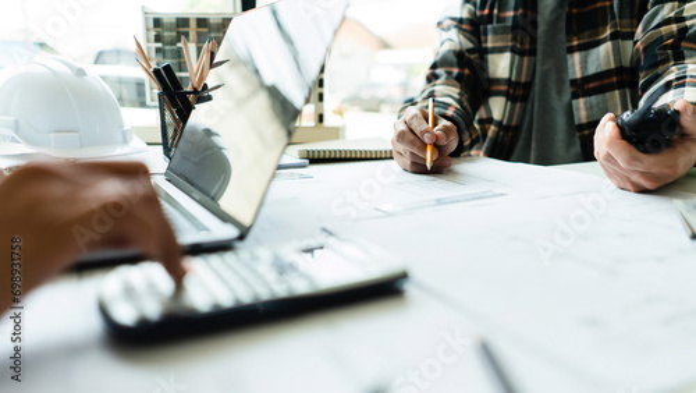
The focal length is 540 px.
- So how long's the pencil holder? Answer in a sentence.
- The maximum extent of the pencil holder is roughly 0.10 m.
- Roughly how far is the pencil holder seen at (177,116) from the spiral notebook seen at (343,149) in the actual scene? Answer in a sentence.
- The segment joining the pencil holder seen at (177,116) and the spiral notebook seen at (343,149) has a length of 0.27 m.
